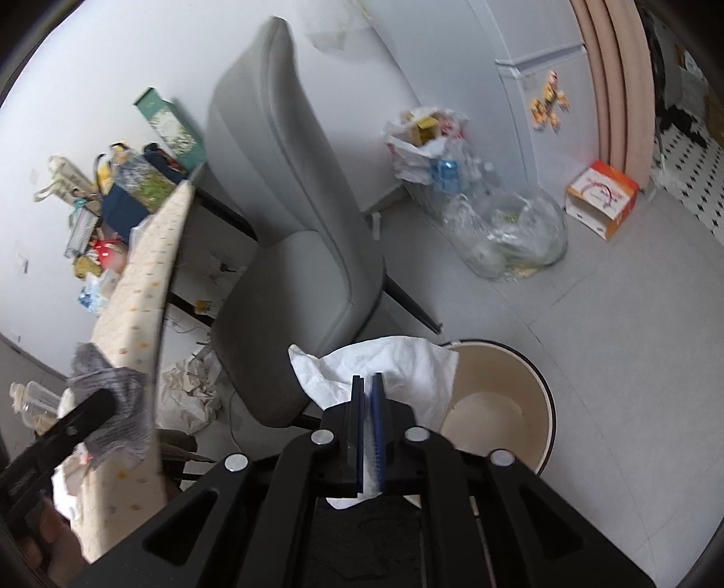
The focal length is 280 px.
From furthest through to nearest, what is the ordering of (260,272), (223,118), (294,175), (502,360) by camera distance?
(260,272)
(223,118)
(502,360)
(294,175)

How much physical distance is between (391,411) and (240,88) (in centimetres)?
63.5

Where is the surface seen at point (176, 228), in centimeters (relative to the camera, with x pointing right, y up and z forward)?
(-28.6, 12.5, 34.5)

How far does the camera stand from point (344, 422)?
0.09m

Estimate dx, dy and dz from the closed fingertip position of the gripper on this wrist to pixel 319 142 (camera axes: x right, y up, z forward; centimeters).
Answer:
(-5.9, 26.1, 19.1)

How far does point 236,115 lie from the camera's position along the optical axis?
1.476 ft

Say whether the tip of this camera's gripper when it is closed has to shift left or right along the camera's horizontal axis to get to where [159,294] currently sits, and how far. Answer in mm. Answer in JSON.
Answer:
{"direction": "left", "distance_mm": 234}

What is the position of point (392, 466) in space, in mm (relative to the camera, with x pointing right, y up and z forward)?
(8, -42, 67)

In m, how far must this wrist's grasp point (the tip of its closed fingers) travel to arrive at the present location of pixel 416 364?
0.03

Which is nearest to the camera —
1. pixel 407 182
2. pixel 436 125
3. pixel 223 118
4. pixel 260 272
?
pixel 223 118

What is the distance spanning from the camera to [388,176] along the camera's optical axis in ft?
3.63

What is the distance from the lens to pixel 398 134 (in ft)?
2.74

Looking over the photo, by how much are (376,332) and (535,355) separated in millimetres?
524

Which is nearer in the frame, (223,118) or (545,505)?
(545,505)

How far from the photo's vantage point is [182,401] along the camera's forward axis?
1.24 metres

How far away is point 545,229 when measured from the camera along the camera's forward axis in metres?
0.57

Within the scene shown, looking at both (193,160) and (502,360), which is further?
(193,160)

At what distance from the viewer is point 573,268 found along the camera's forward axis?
2.257 ft

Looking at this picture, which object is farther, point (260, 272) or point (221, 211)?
point (221, 211)

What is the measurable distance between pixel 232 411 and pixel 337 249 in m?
1.15

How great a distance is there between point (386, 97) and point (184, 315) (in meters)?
1.36

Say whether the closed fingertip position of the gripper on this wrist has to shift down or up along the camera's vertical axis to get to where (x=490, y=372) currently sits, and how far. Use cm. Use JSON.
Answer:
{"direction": "down", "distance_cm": 6.4}

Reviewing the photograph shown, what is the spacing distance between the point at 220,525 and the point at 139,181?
0.68m

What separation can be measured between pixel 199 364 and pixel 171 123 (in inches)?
48.09

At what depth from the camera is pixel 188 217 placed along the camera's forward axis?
0.39m

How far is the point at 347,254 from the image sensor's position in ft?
1.40

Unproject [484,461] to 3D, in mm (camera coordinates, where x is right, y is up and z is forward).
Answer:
(35, -43, 66)
